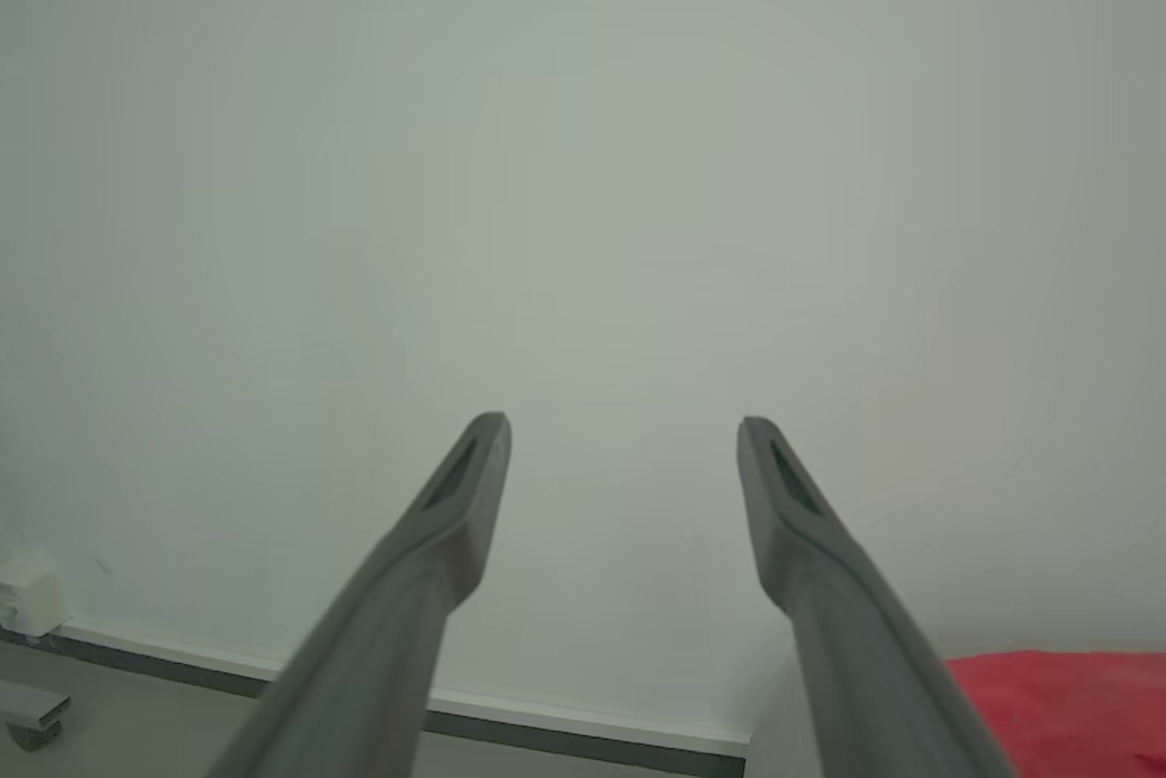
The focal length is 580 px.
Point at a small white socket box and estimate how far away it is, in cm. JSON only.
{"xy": [27, 599], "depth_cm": 77.5}
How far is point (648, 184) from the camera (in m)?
0.508
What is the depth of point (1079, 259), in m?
0.459
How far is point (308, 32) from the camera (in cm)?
52.3
